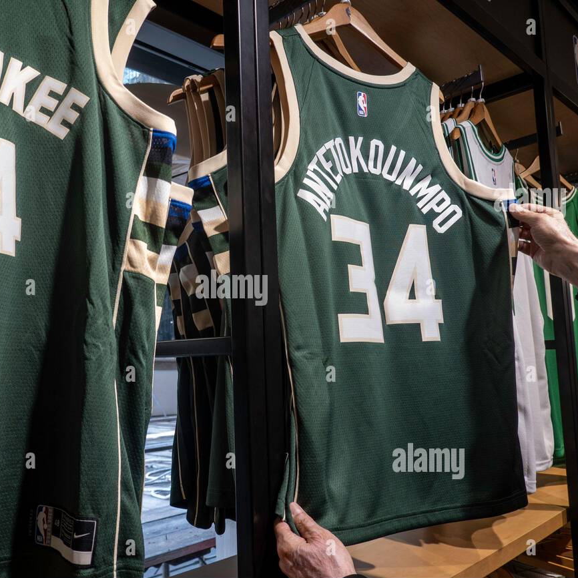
1. Determine whether the milwaukee bucks jersey at (390, 308) or the white jersey at (524, 314) is closer to the camera.
[1] the white jersey
[2] the milwaukee bucks jersey
[2] the milwaukee bucks jersey
2. I'd like the real length of the white jersey at (524, 314), please.
[1] 132.1 centimeters
[2] 79.1 centimeters
[2] 79.1 centimeters
3. How long is the milwaukee bucks jersey at (390, 308) physically?
[1] 41.4 centimeters
[2] 114.9 centimeters
[3] 58.1 centimeters
[4] 81.7 centimeters
[4] 81.7 centimeters
